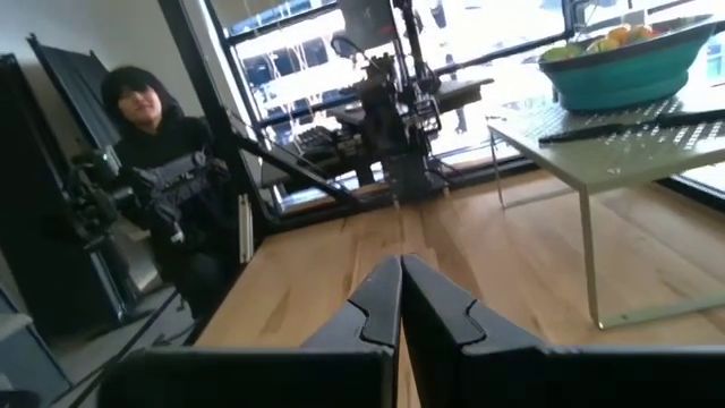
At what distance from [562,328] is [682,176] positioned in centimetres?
36.0

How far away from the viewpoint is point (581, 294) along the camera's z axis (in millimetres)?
398

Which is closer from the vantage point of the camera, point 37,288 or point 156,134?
point 156,134

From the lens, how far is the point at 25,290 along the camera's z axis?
7.963 feet

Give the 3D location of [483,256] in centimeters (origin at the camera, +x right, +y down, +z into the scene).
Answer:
(16.0, 7.5, 51.8)

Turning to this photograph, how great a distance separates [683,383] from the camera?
0.035 m

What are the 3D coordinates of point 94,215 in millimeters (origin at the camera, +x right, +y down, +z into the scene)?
(-516, 23, 681)

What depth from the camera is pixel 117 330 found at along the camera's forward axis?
2.465 meters

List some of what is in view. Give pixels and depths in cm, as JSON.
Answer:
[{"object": "person", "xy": [141, 104], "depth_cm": 128.7}]

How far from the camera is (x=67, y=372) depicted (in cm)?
213.6

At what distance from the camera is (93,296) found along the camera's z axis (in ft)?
8.161

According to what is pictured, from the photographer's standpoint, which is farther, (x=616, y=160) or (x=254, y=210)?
(x=254, y=210)

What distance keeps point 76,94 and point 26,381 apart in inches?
65.65

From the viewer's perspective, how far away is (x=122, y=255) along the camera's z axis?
9.016 ft

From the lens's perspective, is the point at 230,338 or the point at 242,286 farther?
the point at 242,286

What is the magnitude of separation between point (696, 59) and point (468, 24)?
345.5cm

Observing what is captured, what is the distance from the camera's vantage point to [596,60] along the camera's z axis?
1.347ft

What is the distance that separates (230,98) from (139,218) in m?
3.068
